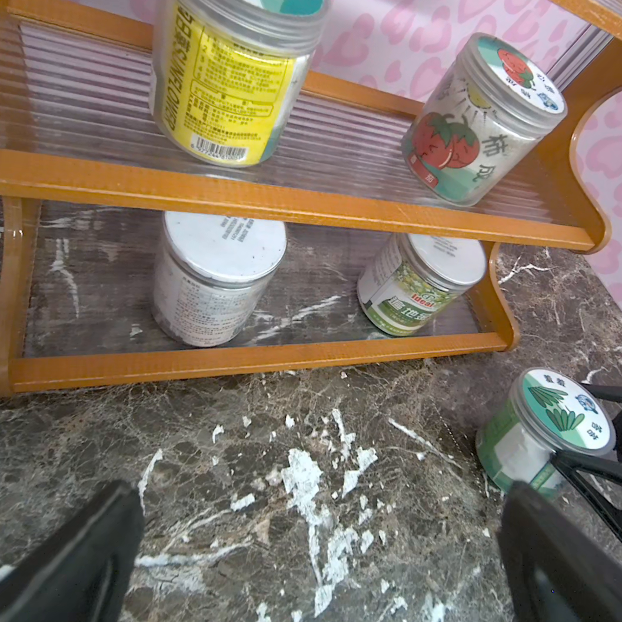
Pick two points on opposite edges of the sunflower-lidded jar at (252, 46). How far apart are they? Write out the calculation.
Physical size ~ 7.9 cm
Edge pixels: (154, 37), (312, 52)
Size in the image = sqrt((312 - 154)**2 + (52 - 37)**2) = 159 px
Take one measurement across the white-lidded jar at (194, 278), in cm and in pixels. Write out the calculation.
Physical size ~ 8.0 cm
Edge pixels: (154, 275), (266, 286)
Size in the image = sqrt((266 - 154)**2 + (286 - 275)**2) = 113 px
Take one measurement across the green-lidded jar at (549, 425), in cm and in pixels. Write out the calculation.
Physical size ~ 11.6 cm
Edge pixels: (487, 474), (589, 394)
Size in the image = sqrt((589 - 487)**2 + (474 - 394)**2) = 130 px
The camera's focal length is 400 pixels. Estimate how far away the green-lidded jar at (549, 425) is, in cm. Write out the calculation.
Depth = focal length * physical size / size in the image = 400 * 11.6 / 130 = 35.7 cm
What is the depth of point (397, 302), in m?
0.37
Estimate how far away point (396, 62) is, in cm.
59.7
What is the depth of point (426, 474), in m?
0.36
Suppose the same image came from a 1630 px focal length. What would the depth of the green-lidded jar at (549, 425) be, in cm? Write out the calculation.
Depth = focal length * physical size / size in the image = 1630 * 11.6 / 130 = 145.4 cm
